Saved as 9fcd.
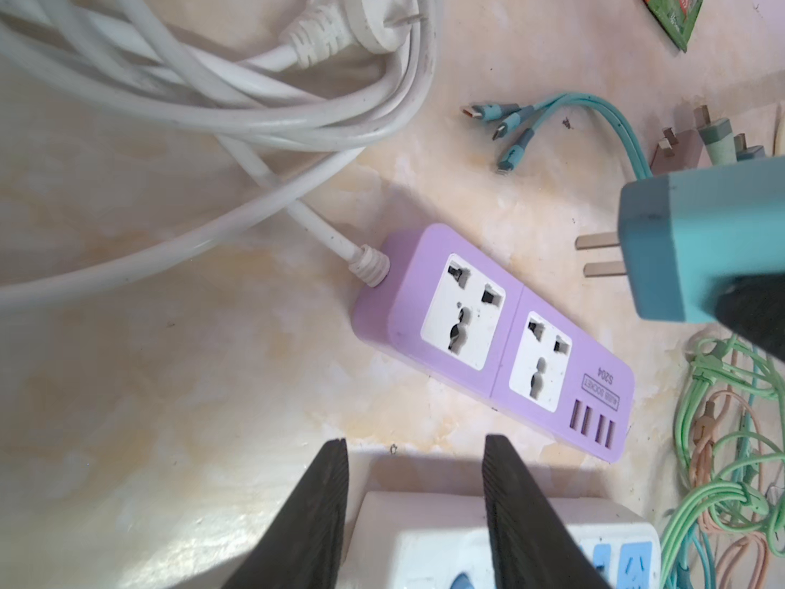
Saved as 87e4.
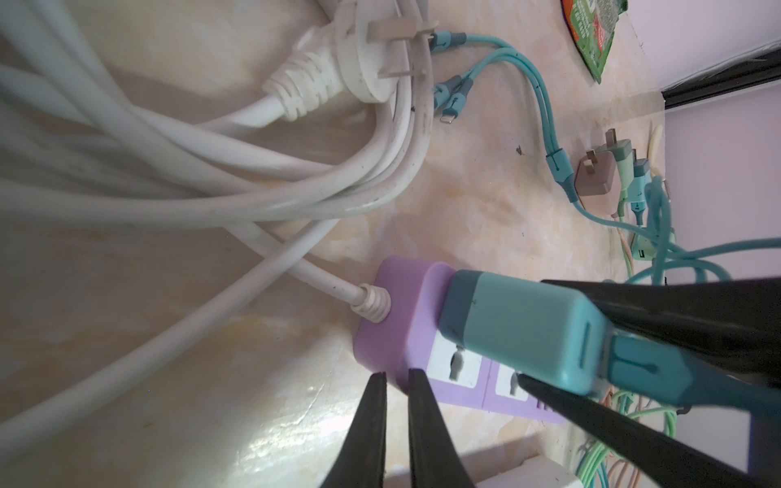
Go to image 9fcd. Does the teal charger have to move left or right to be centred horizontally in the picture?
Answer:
left
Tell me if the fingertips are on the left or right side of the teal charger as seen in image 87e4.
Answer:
left
